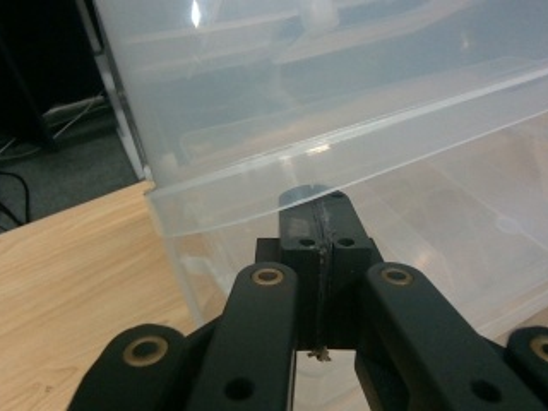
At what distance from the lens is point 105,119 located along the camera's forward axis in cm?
177.7

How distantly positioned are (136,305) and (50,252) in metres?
0.121

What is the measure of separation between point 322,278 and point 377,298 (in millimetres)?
18

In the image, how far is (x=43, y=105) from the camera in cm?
175.6

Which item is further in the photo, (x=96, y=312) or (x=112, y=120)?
(x=112, y=120)

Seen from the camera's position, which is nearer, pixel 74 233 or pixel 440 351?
pixel 440 351

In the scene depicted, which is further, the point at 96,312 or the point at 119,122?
the point at 119,122

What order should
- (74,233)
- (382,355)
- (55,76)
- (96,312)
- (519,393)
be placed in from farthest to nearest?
(55,76) → (74,233) → (96,312) → (382,355) → (519,393)

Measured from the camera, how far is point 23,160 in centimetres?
154.9

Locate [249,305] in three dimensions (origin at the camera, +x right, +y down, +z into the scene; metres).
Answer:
(-0.004, 0.018, 0.066)

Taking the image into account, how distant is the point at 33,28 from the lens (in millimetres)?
1516

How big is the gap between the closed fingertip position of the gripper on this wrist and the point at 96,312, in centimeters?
26.8

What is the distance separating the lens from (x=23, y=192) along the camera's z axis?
1393 millimetres

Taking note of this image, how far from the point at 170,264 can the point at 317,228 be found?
0.279m

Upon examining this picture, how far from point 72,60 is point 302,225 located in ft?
6.411

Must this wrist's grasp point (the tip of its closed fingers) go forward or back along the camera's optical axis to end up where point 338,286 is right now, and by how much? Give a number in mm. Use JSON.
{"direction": "back", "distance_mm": 30}

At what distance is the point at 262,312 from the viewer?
6.4 cm

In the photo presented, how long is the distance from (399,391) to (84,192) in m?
1.504

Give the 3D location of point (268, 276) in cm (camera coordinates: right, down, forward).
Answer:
(-0.1, 1.5, 7.7)

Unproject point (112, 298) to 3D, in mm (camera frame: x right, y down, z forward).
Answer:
(-140, 81, 320)

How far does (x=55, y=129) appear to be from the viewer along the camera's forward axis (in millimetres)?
1690

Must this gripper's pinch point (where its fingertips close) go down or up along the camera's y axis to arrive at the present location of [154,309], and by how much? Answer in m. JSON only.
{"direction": "down", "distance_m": 0.080}

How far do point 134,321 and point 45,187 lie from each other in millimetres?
1354

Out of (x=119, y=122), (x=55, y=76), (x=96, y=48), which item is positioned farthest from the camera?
(x=55, y=76)

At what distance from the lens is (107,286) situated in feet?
1.082

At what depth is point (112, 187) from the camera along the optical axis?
4.574 ft

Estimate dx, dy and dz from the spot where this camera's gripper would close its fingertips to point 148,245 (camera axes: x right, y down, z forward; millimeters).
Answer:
(-134, 33, 251)
